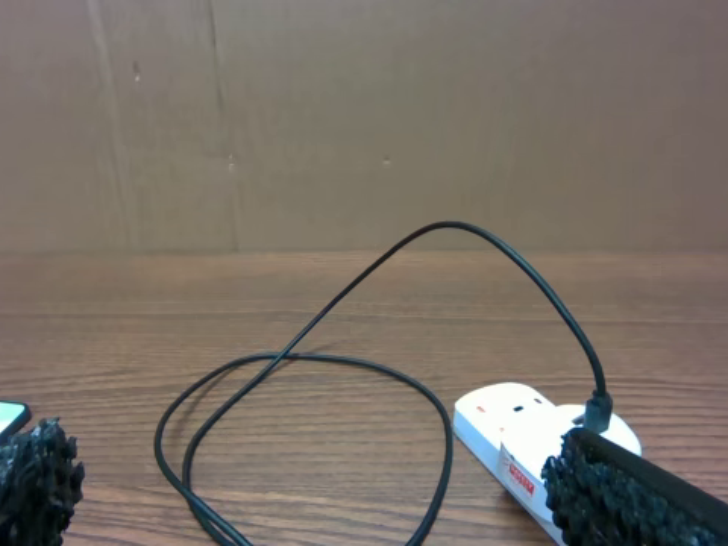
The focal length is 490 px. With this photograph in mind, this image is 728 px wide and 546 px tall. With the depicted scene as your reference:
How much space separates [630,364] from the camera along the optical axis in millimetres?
421

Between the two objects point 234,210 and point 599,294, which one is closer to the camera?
point 599,294

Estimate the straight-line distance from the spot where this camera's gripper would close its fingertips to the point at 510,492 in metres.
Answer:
0.251

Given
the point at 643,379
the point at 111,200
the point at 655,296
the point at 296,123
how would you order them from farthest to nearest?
the point at 111,200
the point at 296,123
the point at 655,296
the point at 643,379

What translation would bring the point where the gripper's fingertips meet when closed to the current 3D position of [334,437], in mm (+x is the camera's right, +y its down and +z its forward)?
(-13, 81, 249)

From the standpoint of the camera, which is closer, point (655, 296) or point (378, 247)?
point (655, 296)

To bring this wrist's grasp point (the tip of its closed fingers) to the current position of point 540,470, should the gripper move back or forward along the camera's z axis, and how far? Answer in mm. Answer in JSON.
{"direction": "forward", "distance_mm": 160}

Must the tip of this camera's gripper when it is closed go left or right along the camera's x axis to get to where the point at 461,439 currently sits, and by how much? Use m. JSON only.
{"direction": "right", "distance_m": 0.074}

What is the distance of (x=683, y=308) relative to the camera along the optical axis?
50.2cm

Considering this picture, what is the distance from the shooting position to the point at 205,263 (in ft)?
1.990

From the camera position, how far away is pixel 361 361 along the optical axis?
419 millimetres

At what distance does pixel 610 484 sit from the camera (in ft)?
0.268

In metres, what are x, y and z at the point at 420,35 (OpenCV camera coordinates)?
(0.060, -0.255, 0.532)

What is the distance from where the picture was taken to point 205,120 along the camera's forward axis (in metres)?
0.571

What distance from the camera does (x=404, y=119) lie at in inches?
22.46

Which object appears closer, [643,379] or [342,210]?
[643,379]

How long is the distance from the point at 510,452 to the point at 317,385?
0.167 metres

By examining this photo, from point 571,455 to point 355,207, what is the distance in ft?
1.762

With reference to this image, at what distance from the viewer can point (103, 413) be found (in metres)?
0.361

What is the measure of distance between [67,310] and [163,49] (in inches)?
12.20

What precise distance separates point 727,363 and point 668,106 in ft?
0.961

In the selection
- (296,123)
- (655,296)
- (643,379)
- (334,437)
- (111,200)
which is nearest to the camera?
(334,437)

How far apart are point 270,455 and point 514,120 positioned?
0.448 meters

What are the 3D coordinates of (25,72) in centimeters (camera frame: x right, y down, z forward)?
(-40.2, -23.9, 54.6)

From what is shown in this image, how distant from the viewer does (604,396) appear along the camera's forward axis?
0.866 feet

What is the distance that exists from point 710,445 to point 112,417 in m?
0.419

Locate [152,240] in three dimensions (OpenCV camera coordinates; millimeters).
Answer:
(-284, -44, 638)
